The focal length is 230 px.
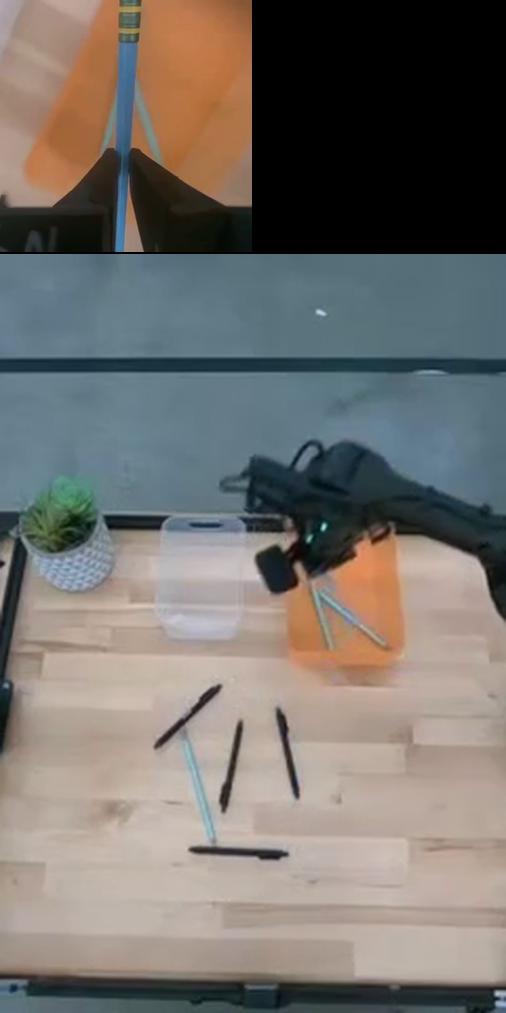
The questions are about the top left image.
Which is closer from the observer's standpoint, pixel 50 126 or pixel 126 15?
pixel 126 15

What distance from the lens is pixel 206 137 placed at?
0.30 metres

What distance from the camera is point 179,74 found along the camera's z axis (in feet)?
0.88

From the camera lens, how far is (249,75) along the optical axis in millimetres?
284

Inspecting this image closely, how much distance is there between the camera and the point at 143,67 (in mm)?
260

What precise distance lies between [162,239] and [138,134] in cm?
21.4

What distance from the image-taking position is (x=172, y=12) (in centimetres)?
24.8

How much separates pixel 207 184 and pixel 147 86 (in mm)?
158

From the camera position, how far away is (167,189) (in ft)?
0.23

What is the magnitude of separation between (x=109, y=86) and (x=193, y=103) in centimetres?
10.4

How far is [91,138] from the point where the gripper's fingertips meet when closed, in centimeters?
16.7

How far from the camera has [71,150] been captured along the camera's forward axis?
0.891 ft

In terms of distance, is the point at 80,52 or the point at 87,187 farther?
the point at 80,52

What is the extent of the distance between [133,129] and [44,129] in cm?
10.6

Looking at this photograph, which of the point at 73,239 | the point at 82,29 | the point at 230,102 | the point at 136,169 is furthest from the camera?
the point at 230,102

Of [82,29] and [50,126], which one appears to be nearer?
[82,29]

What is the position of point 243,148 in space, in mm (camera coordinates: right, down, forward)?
(152, 30, 313)

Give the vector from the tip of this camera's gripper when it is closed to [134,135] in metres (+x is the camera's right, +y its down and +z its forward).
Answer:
(0.012, -0.006, 0.169)

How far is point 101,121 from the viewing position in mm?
269

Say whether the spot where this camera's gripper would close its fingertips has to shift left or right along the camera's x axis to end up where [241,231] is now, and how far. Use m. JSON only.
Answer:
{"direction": "right", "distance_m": 0.020}

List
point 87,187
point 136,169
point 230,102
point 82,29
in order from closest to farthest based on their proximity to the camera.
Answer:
point 87,187, point 136,169, point 82,29, point 230,102

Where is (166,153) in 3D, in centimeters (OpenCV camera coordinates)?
(5.0, 3.5, 29.3)

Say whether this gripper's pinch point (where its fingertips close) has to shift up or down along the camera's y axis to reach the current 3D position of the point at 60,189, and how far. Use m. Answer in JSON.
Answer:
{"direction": "down", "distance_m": 0.064}

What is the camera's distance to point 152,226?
0.242 ft

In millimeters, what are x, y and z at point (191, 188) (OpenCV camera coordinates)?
(20, 19, 72)

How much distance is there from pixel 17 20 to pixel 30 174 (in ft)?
0.58

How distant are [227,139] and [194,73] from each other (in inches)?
3.88
